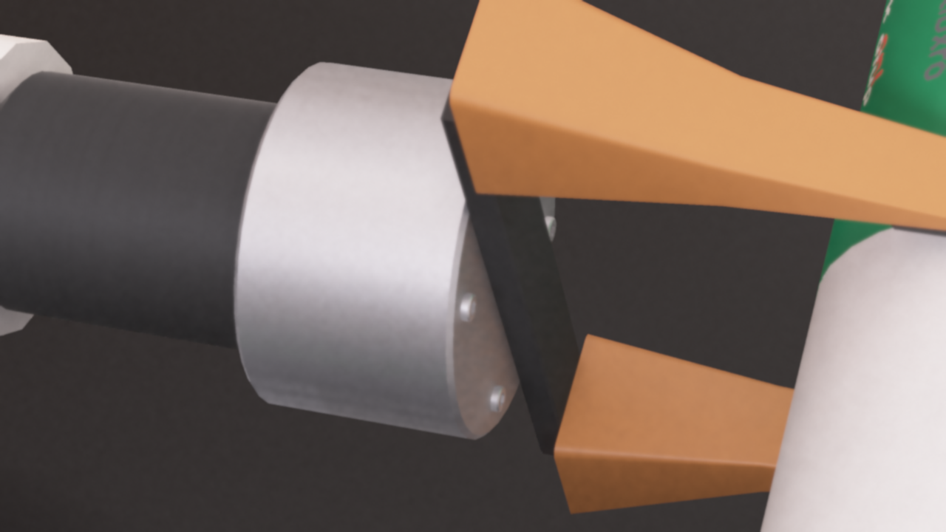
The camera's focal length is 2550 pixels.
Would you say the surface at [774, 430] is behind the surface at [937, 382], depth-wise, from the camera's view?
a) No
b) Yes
b) Yes
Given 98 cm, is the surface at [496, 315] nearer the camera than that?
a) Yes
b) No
a) Yes
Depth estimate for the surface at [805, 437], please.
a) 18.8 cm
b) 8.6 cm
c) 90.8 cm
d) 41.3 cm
d) 41.3 cm
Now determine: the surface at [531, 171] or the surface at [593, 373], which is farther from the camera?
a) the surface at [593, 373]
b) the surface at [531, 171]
a) the surface at [593, 373]
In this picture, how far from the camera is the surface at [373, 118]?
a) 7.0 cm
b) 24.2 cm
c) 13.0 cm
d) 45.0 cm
d) 45.0 cm
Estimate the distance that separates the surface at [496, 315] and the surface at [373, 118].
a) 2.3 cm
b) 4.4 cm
b) 4.4 cm
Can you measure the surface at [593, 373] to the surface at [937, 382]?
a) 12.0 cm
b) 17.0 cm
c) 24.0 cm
a) 12.0 cm
